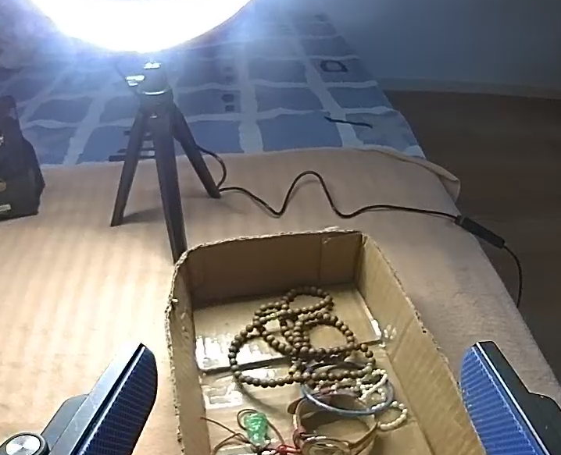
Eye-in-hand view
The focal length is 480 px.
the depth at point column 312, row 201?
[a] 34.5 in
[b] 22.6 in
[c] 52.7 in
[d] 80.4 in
[b] 22.6 in
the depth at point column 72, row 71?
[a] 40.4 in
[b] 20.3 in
[a] 40.4 in
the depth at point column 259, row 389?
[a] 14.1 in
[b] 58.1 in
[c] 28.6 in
[a] 14.1 in
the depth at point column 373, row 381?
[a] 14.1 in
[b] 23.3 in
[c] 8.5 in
[a] 14.1 in
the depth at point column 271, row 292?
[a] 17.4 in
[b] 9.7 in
[a] 17.4 in
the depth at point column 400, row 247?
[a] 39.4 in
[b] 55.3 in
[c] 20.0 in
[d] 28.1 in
[c] 20.0 in
